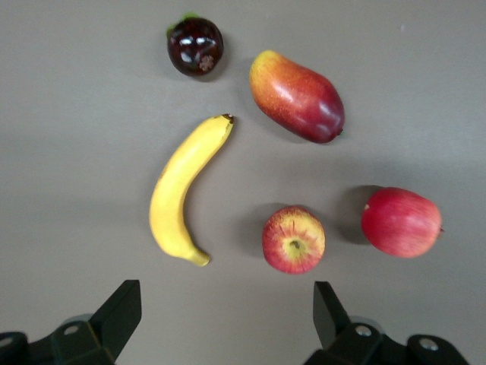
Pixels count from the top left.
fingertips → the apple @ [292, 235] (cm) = 16.2
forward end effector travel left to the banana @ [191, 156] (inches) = 6.9
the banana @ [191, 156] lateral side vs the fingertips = left
